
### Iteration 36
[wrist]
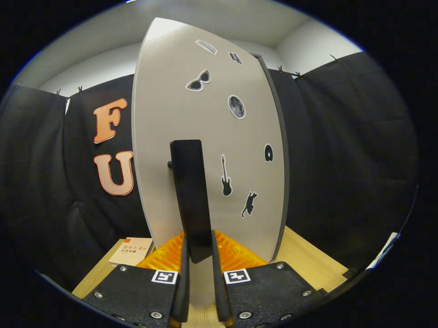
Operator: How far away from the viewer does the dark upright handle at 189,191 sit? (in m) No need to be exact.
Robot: 0.13

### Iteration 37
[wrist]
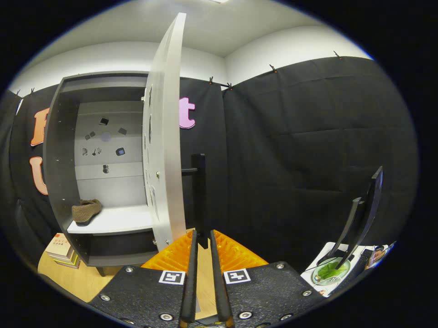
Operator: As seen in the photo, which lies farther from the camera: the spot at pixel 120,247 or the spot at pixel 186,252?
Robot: spot at pixel 120,247

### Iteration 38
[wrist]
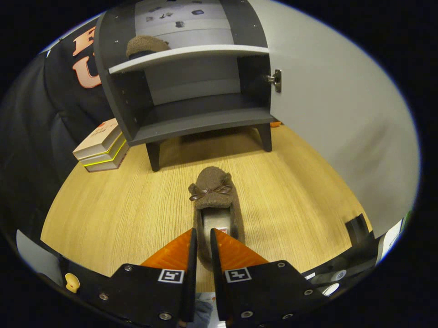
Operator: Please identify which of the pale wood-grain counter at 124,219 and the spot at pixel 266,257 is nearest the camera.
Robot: spot at pixel 266,257
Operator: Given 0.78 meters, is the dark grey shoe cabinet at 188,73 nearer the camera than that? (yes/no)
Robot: yes
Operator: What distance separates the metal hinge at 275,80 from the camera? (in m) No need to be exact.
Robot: 0.25
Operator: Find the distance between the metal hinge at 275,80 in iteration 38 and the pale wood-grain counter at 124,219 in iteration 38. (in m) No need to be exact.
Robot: 0.48

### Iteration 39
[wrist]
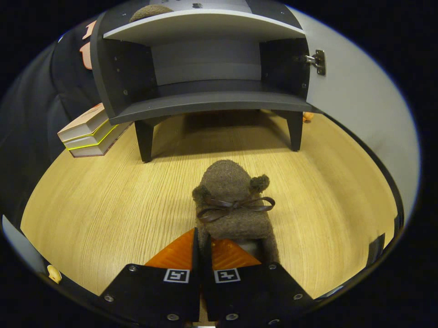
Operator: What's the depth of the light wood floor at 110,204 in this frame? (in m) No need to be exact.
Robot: 0.20
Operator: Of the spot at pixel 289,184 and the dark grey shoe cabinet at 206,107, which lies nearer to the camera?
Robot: dark grey shoe cabinet at 206,107
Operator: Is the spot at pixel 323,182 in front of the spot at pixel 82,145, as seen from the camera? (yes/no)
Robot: yes

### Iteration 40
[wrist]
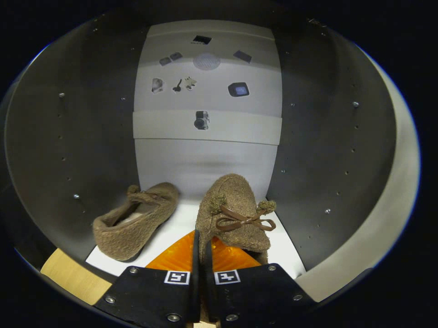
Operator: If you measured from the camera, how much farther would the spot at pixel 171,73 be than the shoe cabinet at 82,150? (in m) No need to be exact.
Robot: 0.12
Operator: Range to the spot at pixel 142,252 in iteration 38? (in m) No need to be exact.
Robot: 0.21

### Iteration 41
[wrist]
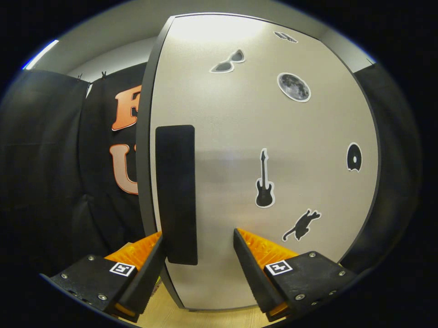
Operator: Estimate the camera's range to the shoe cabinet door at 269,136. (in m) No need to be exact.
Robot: 0.13
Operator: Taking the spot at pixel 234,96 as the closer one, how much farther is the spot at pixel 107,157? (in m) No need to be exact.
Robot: 0.31
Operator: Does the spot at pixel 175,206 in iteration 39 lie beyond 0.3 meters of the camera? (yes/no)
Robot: no
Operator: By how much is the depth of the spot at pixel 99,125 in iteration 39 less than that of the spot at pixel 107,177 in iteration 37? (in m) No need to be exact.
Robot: 0.29
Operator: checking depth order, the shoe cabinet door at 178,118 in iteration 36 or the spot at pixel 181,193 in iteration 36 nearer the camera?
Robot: spot at pixel 181,193 in iteration 36
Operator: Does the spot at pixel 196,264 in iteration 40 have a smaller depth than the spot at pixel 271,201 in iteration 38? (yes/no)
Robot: yes
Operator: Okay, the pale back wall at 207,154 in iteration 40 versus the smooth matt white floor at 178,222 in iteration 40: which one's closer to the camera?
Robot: smooth matt white floor
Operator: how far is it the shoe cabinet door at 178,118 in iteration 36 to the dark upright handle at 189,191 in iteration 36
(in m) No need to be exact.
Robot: 0.09
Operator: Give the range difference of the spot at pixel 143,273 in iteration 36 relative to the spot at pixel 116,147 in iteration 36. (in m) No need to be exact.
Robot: -0.61
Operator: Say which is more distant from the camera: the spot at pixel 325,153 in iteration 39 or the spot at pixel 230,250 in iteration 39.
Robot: spot at pixel 325,153 in iteration 39
